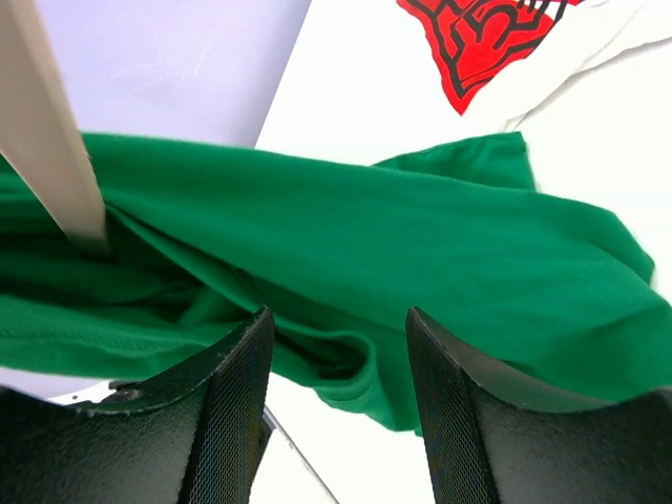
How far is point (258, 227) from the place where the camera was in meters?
0.167

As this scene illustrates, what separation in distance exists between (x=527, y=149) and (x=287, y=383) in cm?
36.3

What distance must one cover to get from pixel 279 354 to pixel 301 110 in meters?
0.529

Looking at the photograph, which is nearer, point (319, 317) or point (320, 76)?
point (319, 317)

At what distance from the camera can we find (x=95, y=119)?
60.7 cm

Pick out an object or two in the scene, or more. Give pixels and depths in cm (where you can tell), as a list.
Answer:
- hanger (47, 138)
- green cloth (420, 253): 19.7 cm

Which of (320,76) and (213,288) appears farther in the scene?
(320,76)

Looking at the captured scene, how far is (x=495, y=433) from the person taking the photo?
62 mm

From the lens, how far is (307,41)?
0.667 metres

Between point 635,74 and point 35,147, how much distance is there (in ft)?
1.185

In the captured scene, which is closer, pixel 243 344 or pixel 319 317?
pixel 243 344

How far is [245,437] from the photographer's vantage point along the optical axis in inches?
4.04

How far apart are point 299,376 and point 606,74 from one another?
0.318m

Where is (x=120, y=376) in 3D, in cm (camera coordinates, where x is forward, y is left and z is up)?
(16.3, 8.9, -4.7)

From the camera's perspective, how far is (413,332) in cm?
13.3

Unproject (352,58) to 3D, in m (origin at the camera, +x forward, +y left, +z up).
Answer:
(0.560, -0.011, 0.273)

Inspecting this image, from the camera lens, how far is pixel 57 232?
15.1cm

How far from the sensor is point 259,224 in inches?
6.61
